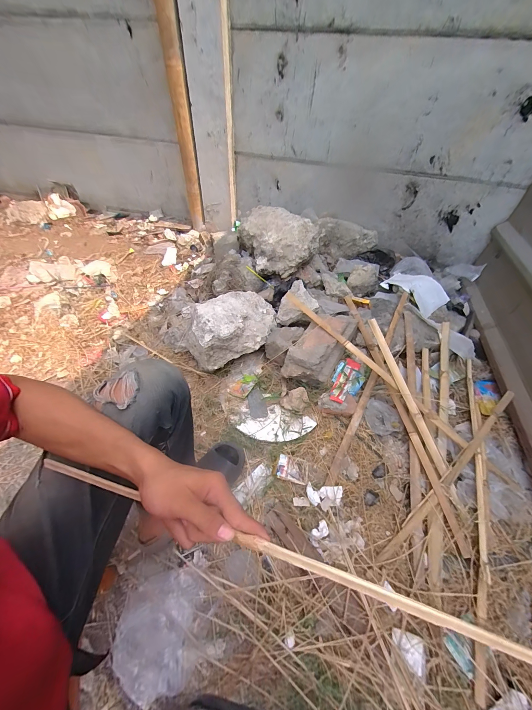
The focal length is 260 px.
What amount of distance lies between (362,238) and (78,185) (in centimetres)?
171.2

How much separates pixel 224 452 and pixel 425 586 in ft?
1.928

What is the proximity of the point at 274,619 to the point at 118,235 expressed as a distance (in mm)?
1776

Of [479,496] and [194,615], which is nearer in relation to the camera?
[194,615]

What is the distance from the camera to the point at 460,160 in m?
1.071

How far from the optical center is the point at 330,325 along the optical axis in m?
0.947

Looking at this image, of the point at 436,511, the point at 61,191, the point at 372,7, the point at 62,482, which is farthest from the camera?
the point at 61,191

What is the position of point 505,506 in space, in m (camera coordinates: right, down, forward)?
(0.641, 0.404, 0.695)

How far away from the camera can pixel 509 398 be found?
0.851 meters

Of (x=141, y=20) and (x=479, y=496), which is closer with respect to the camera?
(x=479, y=496)

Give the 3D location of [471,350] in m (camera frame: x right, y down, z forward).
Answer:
(0.823, -0.018, 1.038)

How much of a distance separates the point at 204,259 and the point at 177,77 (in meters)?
0.749

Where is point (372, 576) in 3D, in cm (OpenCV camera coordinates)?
(25.5, 53.2, 62.4)

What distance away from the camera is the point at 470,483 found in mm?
729

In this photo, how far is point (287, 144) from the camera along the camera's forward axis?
121.6 centimetres

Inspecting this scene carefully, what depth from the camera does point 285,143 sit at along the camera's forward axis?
47.93 inches

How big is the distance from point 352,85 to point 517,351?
3.888ft

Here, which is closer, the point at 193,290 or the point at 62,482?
the point at 62,482

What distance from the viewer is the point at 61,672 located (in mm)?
307

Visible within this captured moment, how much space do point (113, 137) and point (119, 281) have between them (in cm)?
72.2

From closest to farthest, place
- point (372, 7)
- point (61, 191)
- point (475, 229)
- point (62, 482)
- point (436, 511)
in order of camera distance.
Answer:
1. point (62, 482)
2. point (436, 511)
3. point (372, 7)
4. point (475, 229)
5. point (61, 191)

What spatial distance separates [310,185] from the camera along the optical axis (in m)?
1.301

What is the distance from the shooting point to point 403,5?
85.7 cm
